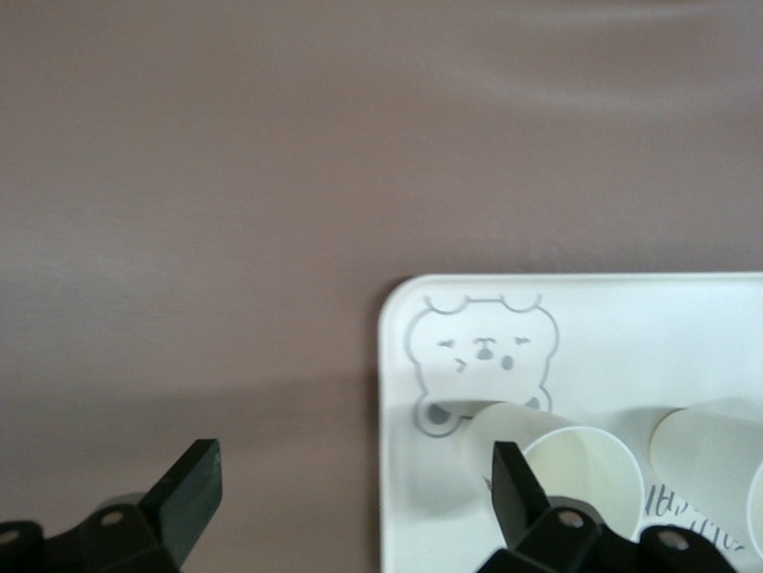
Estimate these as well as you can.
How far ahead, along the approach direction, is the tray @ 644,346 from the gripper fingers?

6.1 in

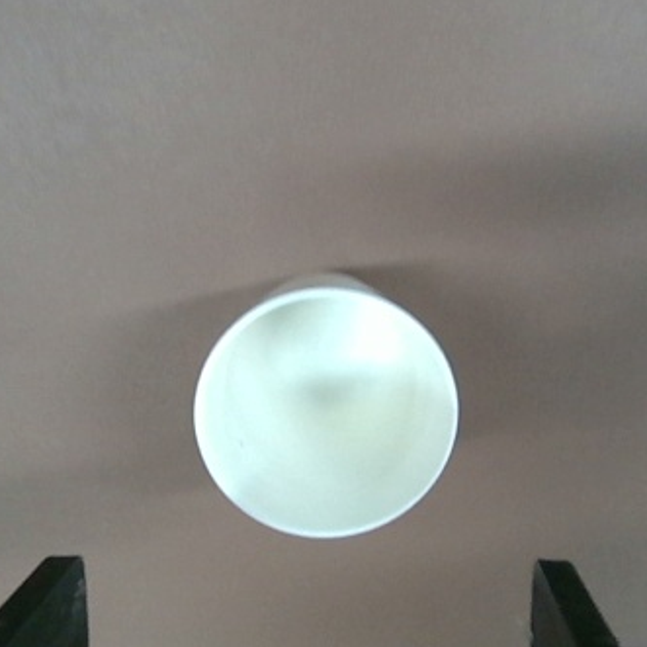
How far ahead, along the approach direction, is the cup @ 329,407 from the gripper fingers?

5.7 in

